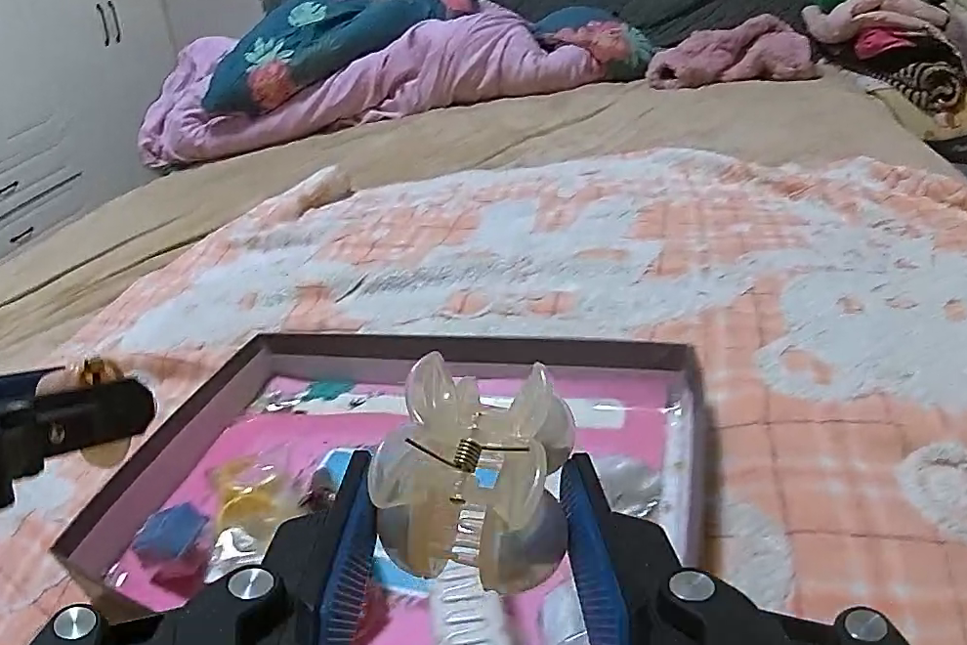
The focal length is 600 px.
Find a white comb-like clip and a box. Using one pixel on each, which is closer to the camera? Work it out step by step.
White comb-like clip: pixel (456, 480), depth: about 10.8 cm
Box: pixel (310, 396), depth: about 40.7 cm
Comparison: 10.8 < 40.7
Closer: white comb-like clip
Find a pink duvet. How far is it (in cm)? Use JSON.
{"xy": [483, 56], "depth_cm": 141.6}
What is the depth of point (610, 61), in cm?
140.1
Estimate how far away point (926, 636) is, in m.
0.162
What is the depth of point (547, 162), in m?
0.860
